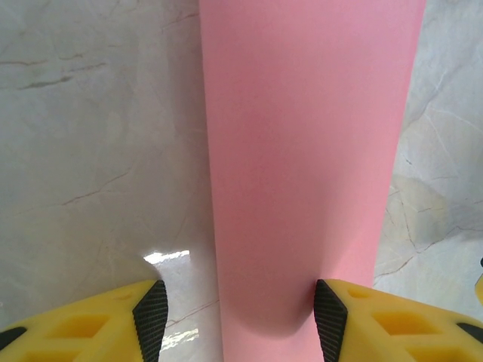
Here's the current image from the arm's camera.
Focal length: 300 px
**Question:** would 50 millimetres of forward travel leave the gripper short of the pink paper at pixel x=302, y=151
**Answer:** no

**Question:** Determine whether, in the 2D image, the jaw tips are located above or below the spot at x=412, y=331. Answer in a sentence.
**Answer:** In the 2D image, the jaw tips are above the spot at x=412, y=331.

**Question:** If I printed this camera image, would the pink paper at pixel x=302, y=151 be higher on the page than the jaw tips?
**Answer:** Yes.

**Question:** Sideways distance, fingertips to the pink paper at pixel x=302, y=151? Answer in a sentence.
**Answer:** The horizontal offset in the image from the tool tip to the pink paper at pixel x=302, y=151 is 20 millimetres right.

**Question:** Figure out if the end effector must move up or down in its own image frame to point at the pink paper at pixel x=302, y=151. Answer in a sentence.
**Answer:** Going by the hand-eye camera, the hand must shift toward the pink paper at pixel x=302, y=151 up.

